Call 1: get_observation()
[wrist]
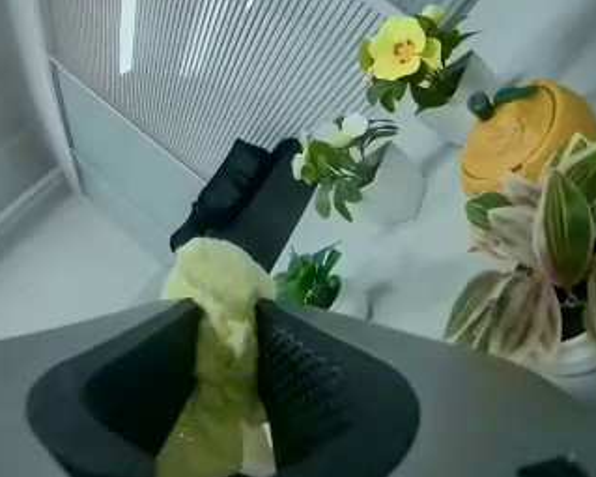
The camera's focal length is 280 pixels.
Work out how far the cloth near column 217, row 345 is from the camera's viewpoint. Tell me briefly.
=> I'd say 11.0 cm.
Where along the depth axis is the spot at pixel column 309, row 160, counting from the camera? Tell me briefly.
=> 30.2 cm.
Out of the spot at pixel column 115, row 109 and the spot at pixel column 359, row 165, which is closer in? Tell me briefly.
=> That would be the spot at pixel column 359, row 165.
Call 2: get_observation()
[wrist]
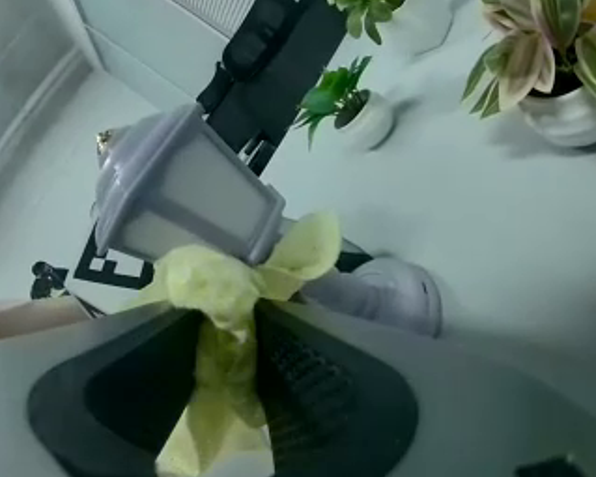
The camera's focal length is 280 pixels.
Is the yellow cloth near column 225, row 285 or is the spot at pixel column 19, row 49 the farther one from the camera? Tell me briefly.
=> Looks like the spot at pixel column 19, row 49.
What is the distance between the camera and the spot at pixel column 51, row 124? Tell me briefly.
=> Roughly 237.2 cm from the viewpoint.
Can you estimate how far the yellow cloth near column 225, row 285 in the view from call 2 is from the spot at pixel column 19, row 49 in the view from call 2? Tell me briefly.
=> Estimated: 347.1 cm.
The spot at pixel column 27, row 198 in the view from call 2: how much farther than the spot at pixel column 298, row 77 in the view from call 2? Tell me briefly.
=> Approximately 160.6 cm.
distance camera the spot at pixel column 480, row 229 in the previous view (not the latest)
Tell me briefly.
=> Maybe 11.8 cm.
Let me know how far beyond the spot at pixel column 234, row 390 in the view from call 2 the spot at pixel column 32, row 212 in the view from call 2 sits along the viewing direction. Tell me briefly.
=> Depth difference is 238.3 cm.
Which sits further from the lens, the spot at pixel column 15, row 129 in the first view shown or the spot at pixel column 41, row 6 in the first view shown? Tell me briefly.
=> The spot at pixel column 15, row 129 in the first view shown is more distant.
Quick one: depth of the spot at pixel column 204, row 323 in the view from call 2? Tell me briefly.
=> About 10.6 cm.
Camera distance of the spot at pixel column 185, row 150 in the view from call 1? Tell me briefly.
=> 124.3 cm, roughly.
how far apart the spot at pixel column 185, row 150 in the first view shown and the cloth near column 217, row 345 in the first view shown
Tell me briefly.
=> About 132.4 cm apart.
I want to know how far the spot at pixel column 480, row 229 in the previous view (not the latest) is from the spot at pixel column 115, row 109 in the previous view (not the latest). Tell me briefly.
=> Best guess: 167.0 cm.
